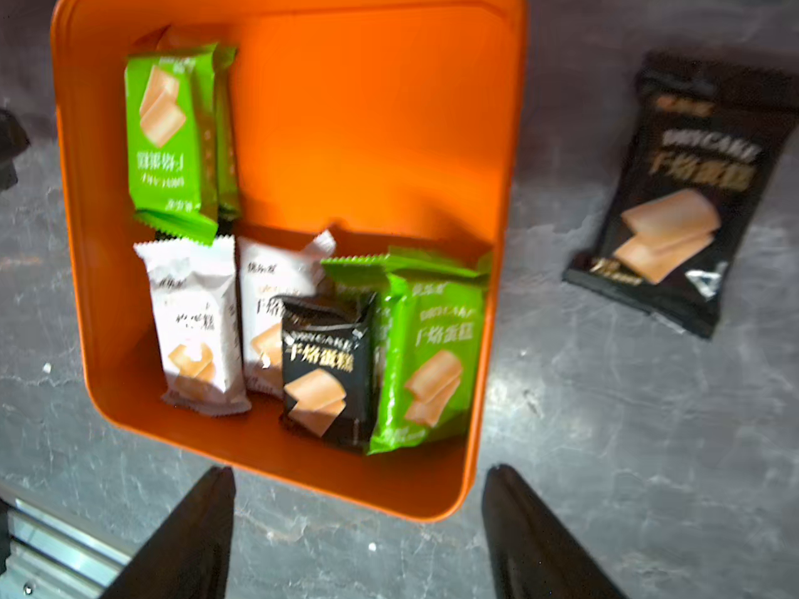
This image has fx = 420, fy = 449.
If this image were shown on a transparent display and viewed from its back, is the black foil cookie packet near (722, 114) to the left or right of the green packet near (430, 315)?
[1] right
[2] left
Answer:
2
Is it accurate to tell a viewer of this photo that the green packet near (430, 315) sits on the right side of the black foil cookie packet near (722, 114)?
[1] no
[2] yes
Answer:
1
Suppose a cable pulls the black foil cookie packet near (722, 114) and the white foil cookie packet near (192, 270) toward the lens at the same speed. Does the white foil cookie packet near (192, 270) arrive first?
[1] no
[2] yes
Answer:
1
For the white foil cookie packet near (192, 270) and the black foil cookie packet near (722, 114) to be equally far from the camera by moving only the white foil cookie packet near (192, 270), should the white foil cookie packet near (192, 270) go toward the camera or away from the camera?
[1] toward the camera
[2] away from the camera
Answer:
1
Seen from the camera, to align the gripper with the white foil cookie packet near (192, 270), should I move the gripper left or right?
[1] right
[2] left
Answer:
2
Quick one, camera's view: which side of the white foil cookie packet near (192, 270) is farther from the gripper, left or right?
[1] left
[2] right
Answer:
1
